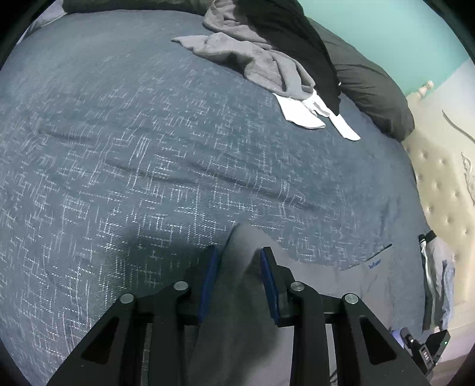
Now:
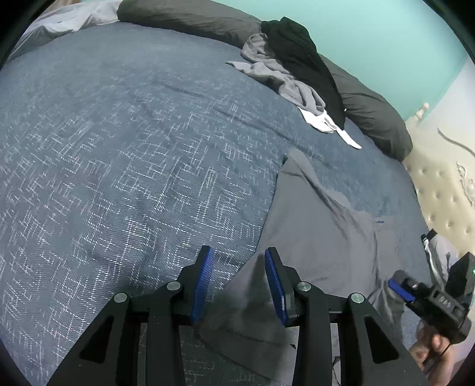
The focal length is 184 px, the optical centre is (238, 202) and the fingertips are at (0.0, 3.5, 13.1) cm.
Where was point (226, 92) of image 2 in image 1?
[145, 101]
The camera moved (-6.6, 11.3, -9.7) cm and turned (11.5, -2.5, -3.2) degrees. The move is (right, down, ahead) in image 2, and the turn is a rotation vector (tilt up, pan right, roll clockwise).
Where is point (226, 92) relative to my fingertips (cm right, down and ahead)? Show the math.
Match in image 1: (145, 101)
Lens distortion: too large to triangulate
Depth by eye ≈ 27.3 cm
Right of the camera ≈ -2.0 cm
Down from the camera ≈ -18.9 cm
From the fingertips = (right, down, depth) - fingertips = (-2.0, -18.9, 27.3) - (0.0, 3.5, 13.1) = (-2.0, -22.4, 14.2) cm
Between the fingers? no
